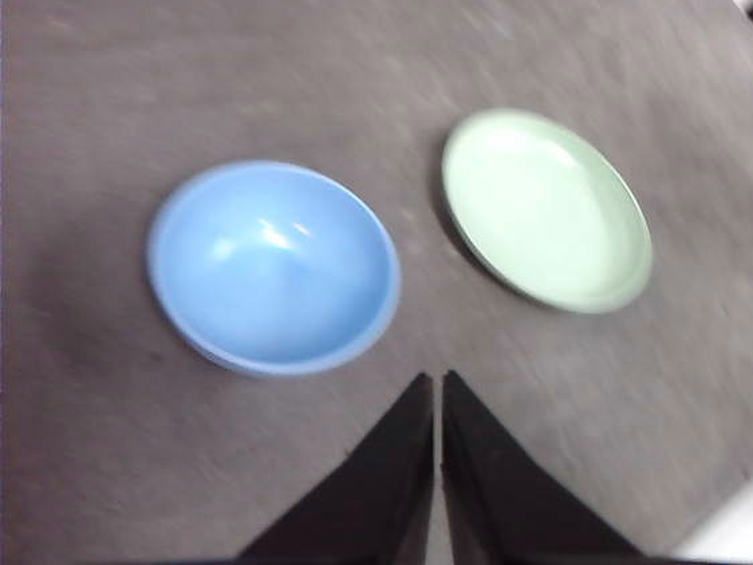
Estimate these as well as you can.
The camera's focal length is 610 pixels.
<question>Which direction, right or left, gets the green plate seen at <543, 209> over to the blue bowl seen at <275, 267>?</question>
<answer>left</answer>
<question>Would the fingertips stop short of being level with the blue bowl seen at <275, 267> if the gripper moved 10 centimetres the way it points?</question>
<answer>yep</answer>
